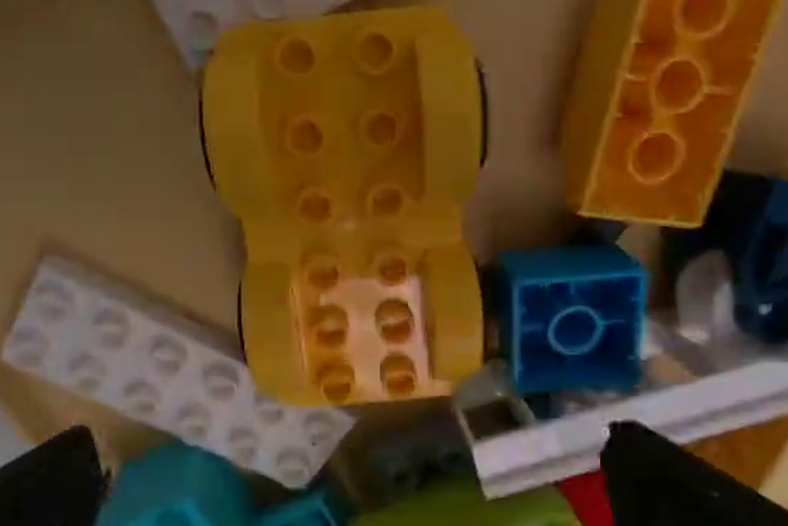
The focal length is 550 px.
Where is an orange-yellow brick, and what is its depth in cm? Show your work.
Location: (679, 71)
Edges: (585, 36), (746, 94)
Size in the image = sqrt((746 - 585)^2 + (94 - 36)^2) = 171 px
Physical size: about 3.8 cm
Distance from the camera = focal length * physical size / size in the image = 550 * 3.8 / 171 = 12.2 cm
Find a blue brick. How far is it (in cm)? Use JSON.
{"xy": [576, 323], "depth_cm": 14.0}
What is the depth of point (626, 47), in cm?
11.9
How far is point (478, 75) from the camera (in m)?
0.116
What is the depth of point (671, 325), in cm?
15.3
